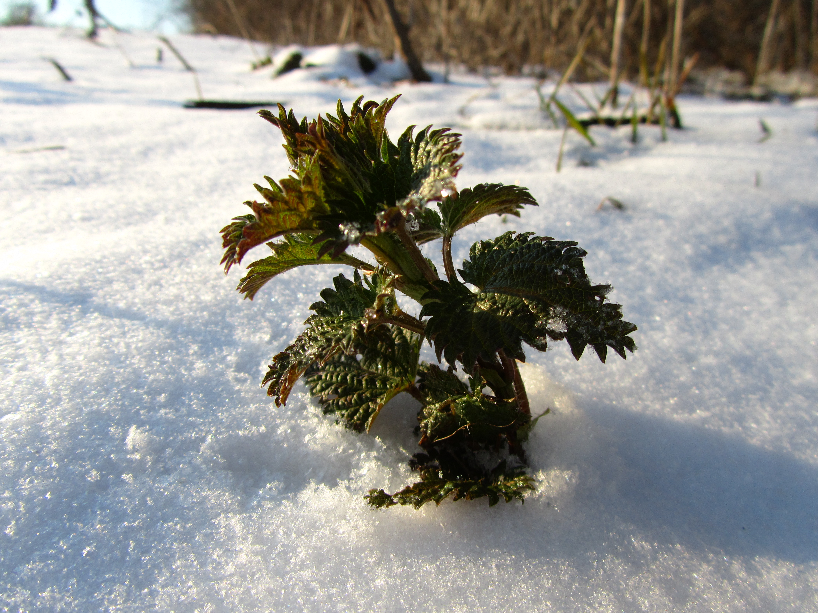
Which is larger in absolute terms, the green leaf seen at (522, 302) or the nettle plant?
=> the nettle plant
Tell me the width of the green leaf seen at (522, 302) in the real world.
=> 3.1 cm
